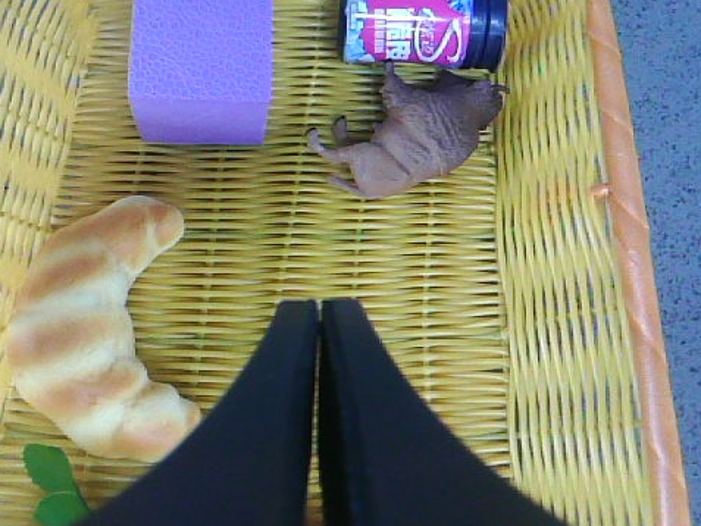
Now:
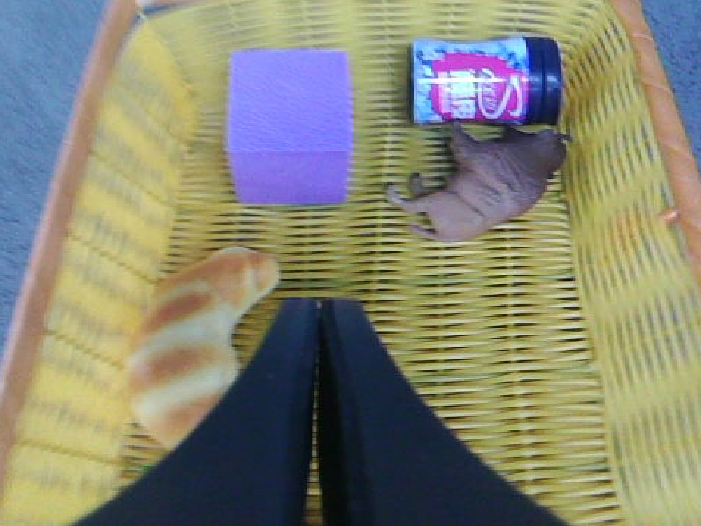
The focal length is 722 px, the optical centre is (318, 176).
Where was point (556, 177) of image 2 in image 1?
[488, 127]
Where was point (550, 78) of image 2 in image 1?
[494, 22]
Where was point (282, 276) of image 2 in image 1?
[189, 226]
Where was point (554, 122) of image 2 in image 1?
[493, 68]
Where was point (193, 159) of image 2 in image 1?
[91, 85]
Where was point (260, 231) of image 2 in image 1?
[166, 173]
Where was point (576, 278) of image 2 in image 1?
[497, 239]
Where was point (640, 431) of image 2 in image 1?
[541, 408]
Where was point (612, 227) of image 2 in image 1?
[539, 192]
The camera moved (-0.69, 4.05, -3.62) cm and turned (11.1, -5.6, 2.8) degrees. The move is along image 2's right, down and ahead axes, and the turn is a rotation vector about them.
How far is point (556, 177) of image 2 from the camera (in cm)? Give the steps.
Same point in image 1: (488, 127)
Lens distortion: small
With the camera's turn undone = (488, 127) rotated by (-11.1, 5.6, -2.8) degrees = (566, 258)
Parallax in y = 258 - 177 = 81 px
Pixels from centre = 258 - 176 = 82 px
Depth = (focal length * move down - pixels from centre * move ahead) / parallax = (722 * 4.05 - 82 * (-3.62)) / 81 = (2924.1 - (-296.84)) / 81 = 3220.94 / 81 = 39.8 cm
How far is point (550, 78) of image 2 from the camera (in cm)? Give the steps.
Same point in image 1: (494, 22)
Lens distortion: small
With the camera's turn undone = (494, 22) rotated by (-11.1, 5.6, -2.8) degrees = (561, 152)
Parallax in y = 152 - 78 = 74 px
Pixels from centre = 152 - 176 = -24 px
Depth = (focal length * move down - pixels from centre * move ahead) / parallax = (722 * 4.05 - (-24) * (-3.62)) / 74 = (2924.1 - 86.88) / 74 = 2837.22 / 74 = 38.3 cm
